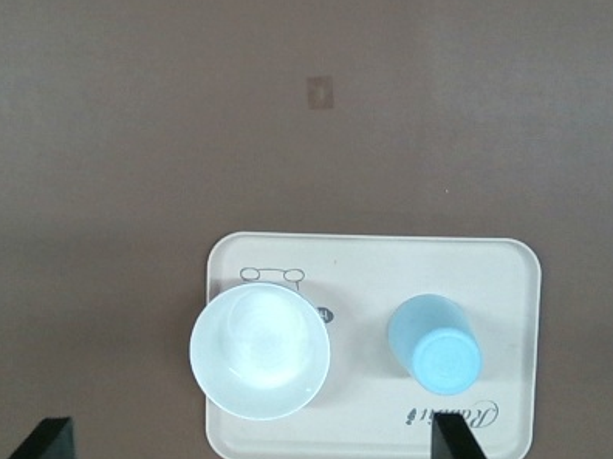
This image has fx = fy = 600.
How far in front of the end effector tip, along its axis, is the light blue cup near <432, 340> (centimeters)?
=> approx. 30.5 centimeters
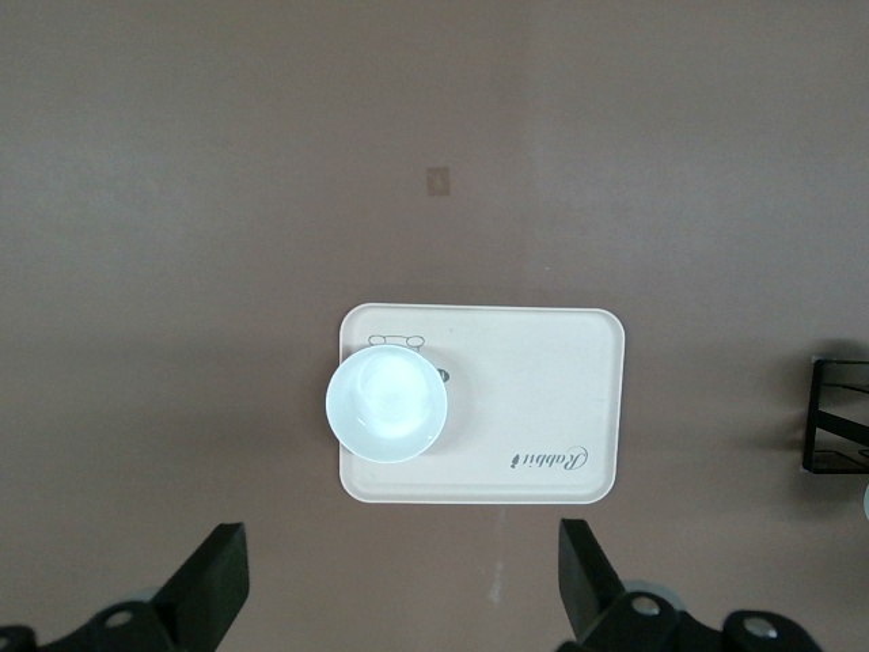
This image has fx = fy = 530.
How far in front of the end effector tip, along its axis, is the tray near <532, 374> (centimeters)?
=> approx. 41.1 centimeters
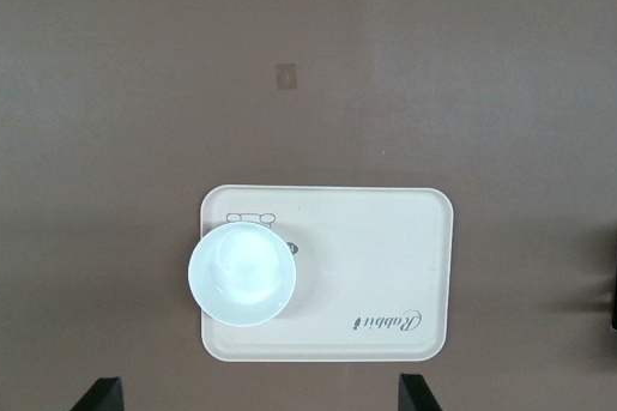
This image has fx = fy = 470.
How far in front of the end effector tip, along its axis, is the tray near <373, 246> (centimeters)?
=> approx. 40.9 centimeters
